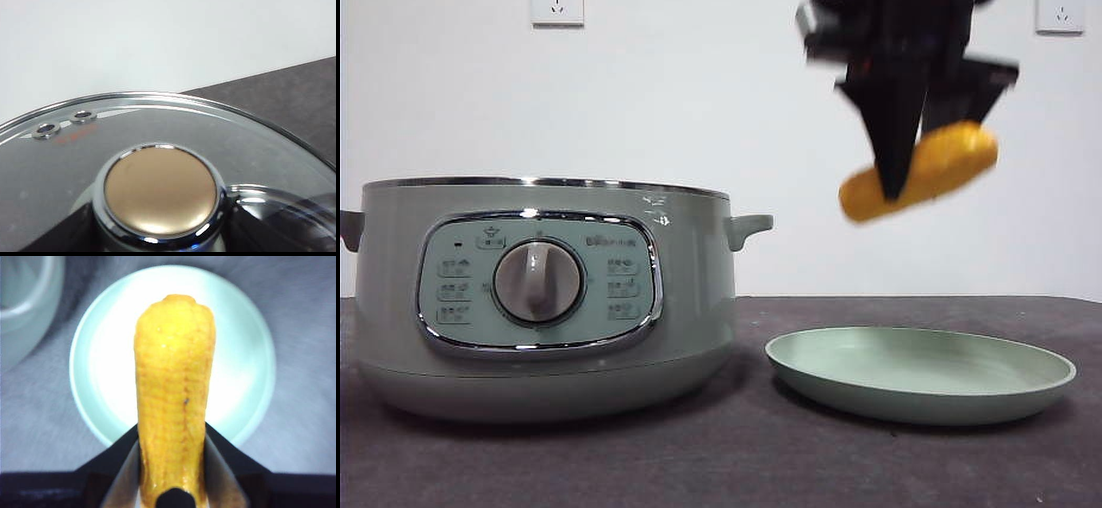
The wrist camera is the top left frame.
Say the depth of the lid at (19, 185).
1. 0.289 metres
2. 0.784 metres
3. 0.176 metres
4. 0.476 metres
Answer: 3
Guess how far the surface at (118, 24) is from the lens.
1. 0.744 metres
2. 1.401 metres
Answer: 1
How far into the scene is the surface at (233, 53), counting from the camera?
1. 1.818 metres
2. 0.868 metres
Answer: 2
Camera distance of the surface at (7, 119)?
1. 2.295 metres
2. 0.447 metres
3. 0.771 metres
4. 1.330 metres
Answer: 3
How far is the surface at (118, 47) from me, looking through this camera?
1. 0.083 metres
2. 0.174 metres
3. 0.365 metres
4. 0.768 metres
Answer: 4
